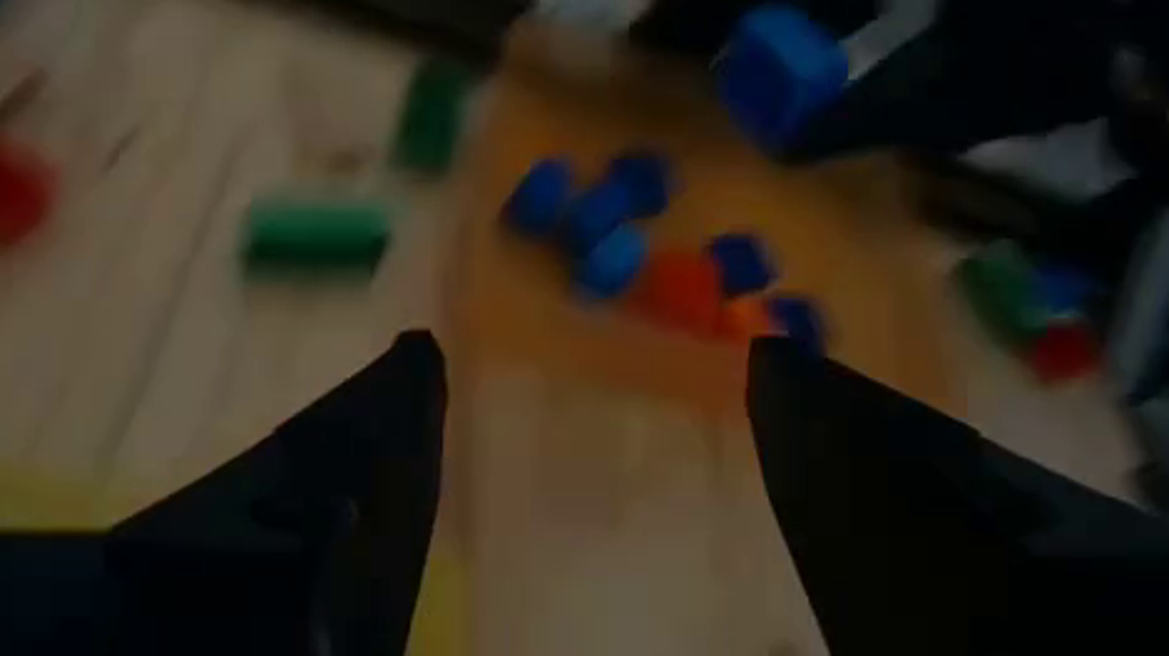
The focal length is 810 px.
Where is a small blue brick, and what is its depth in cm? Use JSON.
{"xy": [747, 274], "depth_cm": 44.8}
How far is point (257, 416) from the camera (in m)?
0.327
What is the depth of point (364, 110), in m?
0.446
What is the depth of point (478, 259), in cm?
41.4
